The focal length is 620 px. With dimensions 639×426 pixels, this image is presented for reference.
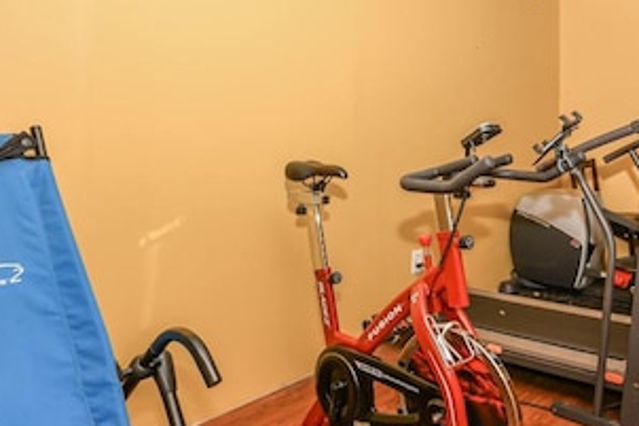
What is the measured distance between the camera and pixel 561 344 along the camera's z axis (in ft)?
9.27

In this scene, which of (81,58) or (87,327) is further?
(81,58)

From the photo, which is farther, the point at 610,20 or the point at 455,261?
the point at 610,20

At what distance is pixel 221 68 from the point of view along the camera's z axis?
8.54 feet

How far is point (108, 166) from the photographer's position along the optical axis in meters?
2.37

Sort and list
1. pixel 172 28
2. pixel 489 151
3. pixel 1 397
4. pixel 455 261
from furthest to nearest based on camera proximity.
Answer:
pixel 489 151 > pixel 172 28 > pixel 455 261 > pixel 1 397

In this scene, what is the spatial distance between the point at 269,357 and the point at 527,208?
1916 mm

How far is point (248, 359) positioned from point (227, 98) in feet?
3.70

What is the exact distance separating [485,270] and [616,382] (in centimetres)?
164

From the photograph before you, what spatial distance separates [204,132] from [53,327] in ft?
3.58

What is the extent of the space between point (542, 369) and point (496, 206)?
1523mm

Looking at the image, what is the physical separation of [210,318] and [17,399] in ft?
3.64

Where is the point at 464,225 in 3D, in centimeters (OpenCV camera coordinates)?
(94, 7, 392)

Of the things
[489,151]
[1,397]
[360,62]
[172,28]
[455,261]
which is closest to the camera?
[1,397]

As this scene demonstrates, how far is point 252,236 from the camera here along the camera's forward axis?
2794 millimetres

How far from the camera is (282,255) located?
291 centimetres

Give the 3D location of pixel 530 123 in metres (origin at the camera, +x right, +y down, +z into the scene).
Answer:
(1.58, -0.66, 4.39)

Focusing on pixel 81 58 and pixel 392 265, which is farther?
pixel 392 265

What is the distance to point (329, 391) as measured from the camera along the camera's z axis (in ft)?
7.25

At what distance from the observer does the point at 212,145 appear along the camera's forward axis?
2.62m

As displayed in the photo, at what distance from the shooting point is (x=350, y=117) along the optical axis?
3.11 metres

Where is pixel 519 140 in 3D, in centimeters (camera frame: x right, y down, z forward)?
(146, -52, 431)

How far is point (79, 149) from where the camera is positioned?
230 centimetres
